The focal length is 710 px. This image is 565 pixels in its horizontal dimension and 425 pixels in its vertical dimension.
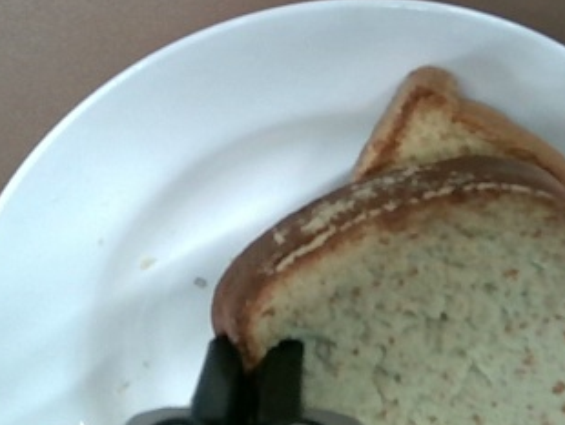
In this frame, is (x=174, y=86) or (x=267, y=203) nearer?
(x=174, y=86)

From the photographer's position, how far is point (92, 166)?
18.7cm

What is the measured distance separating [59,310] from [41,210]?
0.116ft

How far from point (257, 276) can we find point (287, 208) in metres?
0.064

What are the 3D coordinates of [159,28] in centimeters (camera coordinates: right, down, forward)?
(-3.6, -5.4, 20.2)

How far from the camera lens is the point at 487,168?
0.524ft

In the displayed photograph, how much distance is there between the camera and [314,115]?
0.650ft

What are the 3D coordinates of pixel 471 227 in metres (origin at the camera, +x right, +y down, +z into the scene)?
(0.041, 0.003, 0.155)

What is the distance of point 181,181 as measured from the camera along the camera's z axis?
0.204 m

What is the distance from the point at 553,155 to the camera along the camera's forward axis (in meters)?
0.185

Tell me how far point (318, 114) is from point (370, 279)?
0.060 metres

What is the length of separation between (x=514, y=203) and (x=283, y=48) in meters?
0.069

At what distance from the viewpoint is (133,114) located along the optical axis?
0.593 ft

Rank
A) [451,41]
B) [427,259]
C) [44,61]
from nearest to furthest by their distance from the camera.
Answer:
[427,259] → [451,41] → [44,61]

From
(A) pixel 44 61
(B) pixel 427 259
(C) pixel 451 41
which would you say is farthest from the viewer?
(A) pixel 44 61

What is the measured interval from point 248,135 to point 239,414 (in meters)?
0.082

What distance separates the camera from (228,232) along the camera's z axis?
21.8 centimetres

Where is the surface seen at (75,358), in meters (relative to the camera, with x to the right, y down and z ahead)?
(-0.062, 0.043, 0.219)

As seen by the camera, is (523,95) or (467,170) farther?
(523,95)

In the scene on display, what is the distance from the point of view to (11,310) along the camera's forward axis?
20.0 centimetres

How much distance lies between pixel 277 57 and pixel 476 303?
78 millimetres

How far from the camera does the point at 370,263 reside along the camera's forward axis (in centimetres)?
15.4
